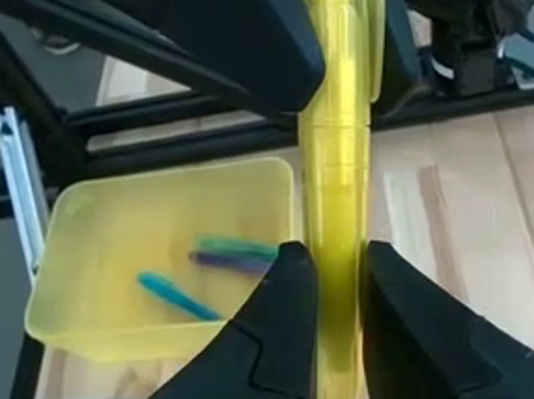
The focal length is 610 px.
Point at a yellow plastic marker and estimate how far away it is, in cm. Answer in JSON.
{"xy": [337, 140], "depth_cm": 9.8}
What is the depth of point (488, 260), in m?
0.432
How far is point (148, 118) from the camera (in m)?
0.571
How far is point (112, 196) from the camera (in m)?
0.487
